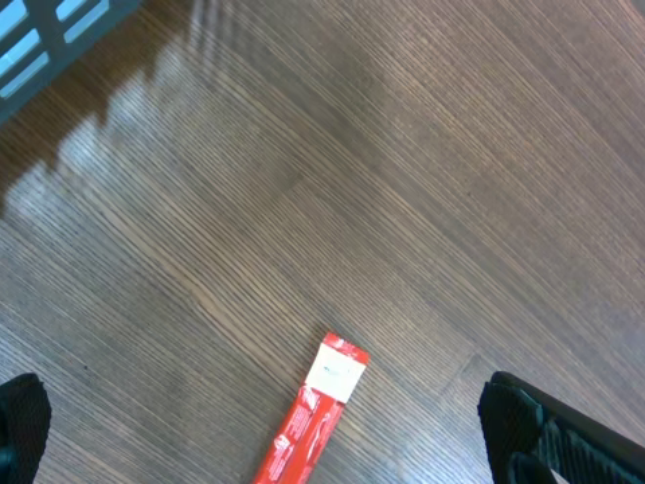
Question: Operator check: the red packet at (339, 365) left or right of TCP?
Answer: Right!

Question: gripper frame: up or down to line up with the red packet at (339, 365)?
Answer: It's down.

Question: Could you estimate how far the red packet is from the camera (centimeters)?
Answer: About 25.5 cm from the camera.

